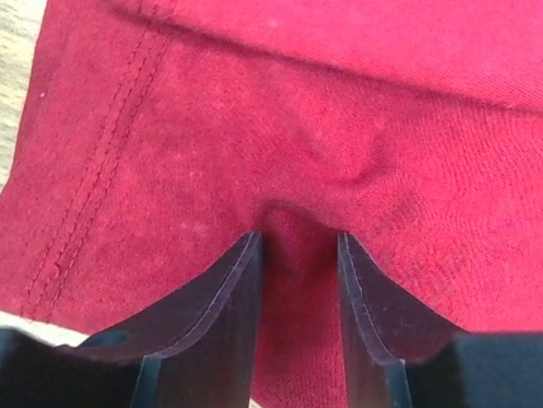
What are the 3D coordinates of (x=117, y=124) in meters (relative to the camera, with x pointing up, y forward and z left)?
(0.022, 0.143, 0.043)

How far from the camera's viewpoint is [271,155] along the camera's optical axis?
0.478 feet

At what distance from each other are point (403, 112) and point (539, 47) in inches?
1.65

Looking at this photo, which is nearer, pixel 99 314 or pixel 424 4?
pixel 424 4

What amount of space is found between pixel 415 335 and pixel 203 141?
91mm

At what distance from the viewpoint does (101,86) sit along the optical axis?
142mm

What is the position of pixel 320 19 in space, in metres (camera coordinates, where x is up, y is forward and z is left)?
(0.050, 0.131, -0.013)

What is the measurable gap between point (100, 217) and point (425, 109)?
10.0 centimetres

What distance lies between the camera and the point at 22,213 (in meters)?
0.15

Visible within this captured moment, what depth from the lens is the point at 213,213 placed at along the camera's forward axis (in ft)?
0.49

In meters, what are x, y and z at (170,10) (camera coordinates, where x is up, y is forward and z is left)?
(0.051, 0.132, 0.027)

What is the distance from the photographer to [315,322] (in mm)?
160

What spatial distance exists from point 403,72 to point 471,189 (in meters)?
0.04

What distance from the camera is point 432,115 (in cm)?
14.2

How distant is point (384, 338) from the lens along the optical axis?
7.3 centimetres

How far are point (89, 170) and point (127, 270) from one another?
3.1 centimetres

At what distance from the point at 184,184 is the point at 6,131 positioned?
5.5cm

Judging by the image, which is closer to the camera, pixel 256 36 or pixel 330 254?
pixel 256 36

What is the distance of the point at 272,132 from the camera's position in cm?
14.4

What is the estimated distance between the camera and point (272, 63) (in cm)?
14.0
